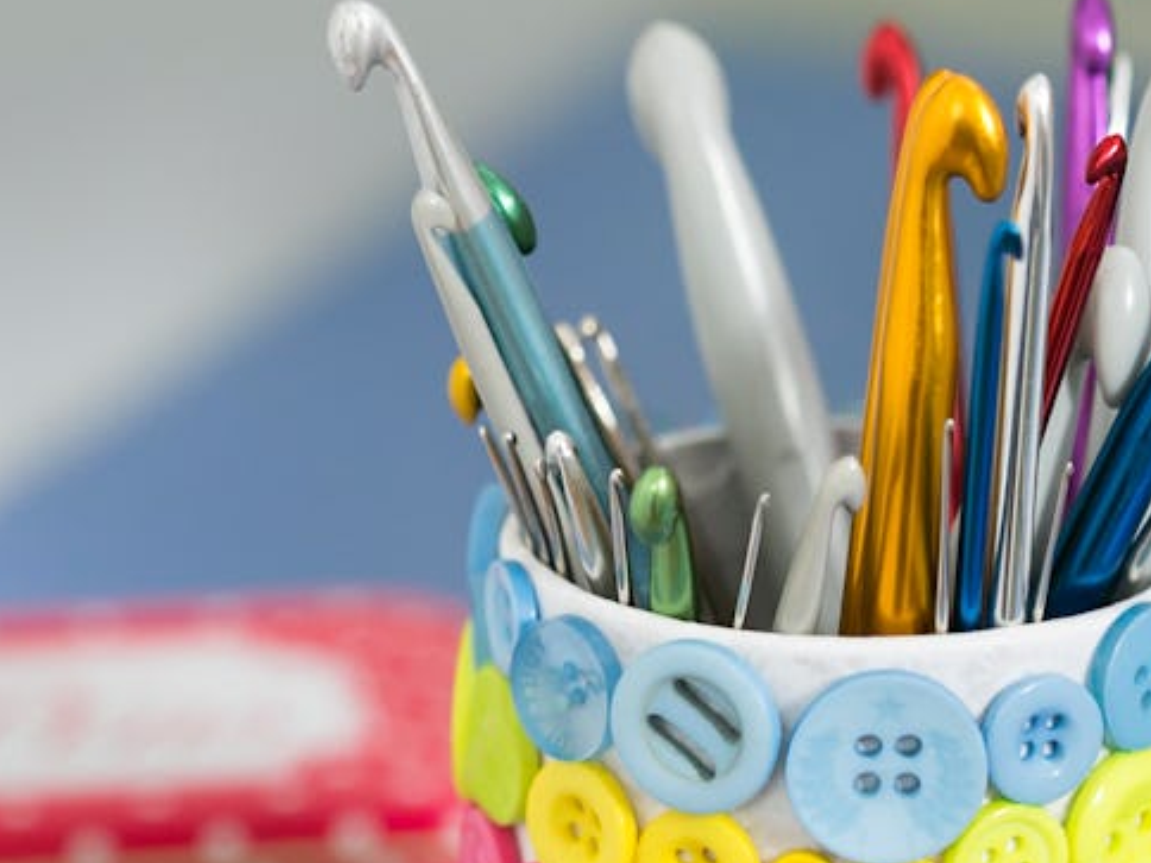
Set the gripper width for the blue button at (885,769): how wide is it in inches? 0.7 inches
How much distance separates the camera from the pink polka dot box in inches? 28.5 inches
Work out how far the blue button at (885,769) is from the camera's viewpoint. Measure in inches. 22.0 inches
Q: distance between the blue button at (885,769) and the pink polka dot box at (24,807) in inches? 7.5 inches
